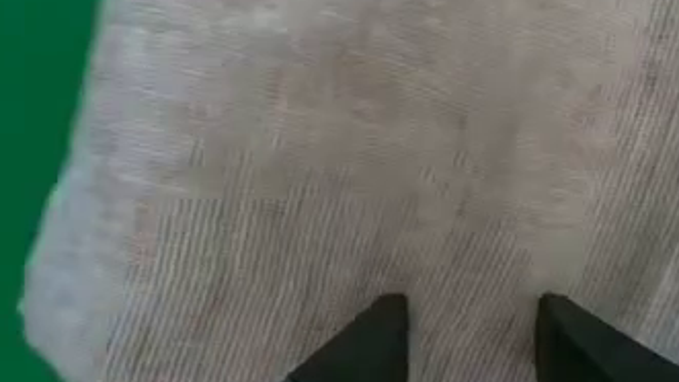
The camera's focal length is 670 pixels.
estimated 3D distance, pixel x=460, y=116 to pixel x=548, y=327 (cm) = 3.8
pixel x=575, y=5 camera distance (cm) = 11.1
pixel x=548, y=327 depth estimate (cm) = 9.4
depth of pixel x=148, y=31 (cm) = 11.6
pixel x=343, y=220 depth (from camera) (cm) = 11.4
